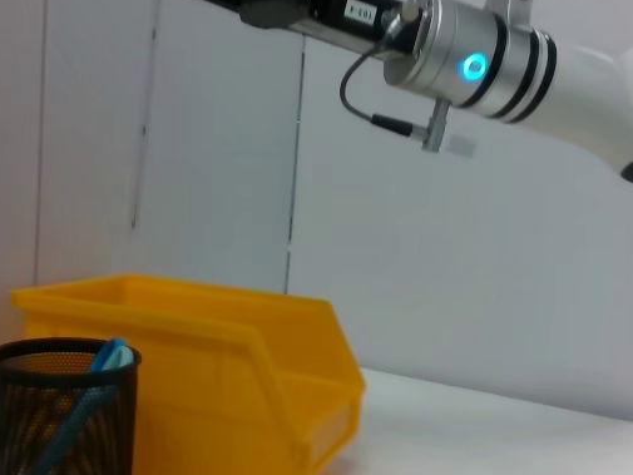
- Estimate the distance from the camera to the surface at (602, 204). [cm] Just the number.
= 80.2
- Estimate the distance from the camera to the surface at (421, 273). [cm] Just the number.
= 87.5
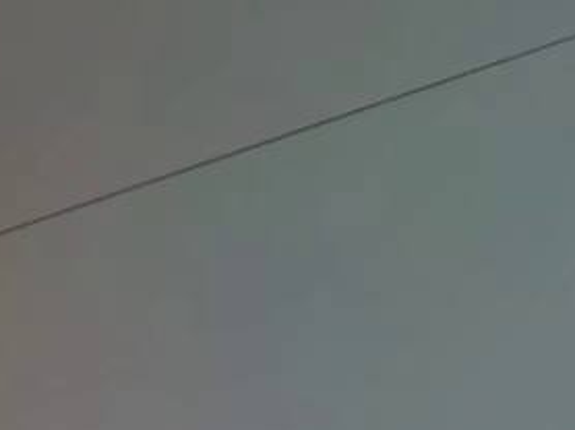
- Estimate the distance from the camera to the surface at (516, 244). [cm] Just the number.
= 68.9
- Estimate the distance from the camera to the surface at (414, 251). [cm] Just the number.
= 64.9
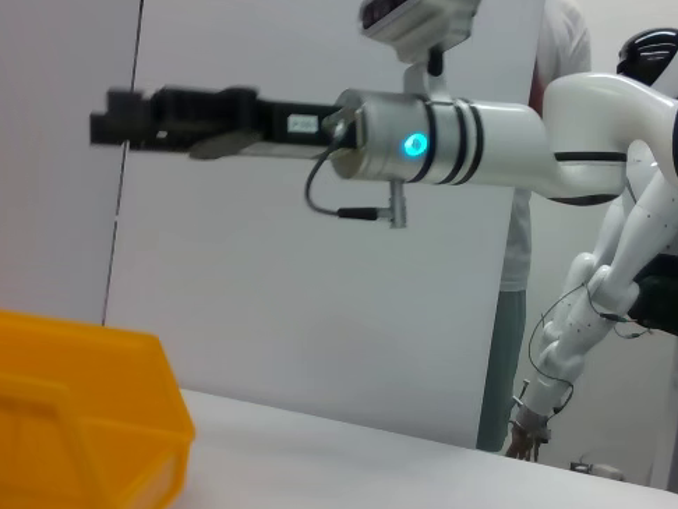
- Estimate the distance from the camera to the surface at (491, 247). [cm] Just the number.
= 83.2
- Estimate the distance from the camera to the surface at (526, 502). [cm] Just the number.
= 70.5
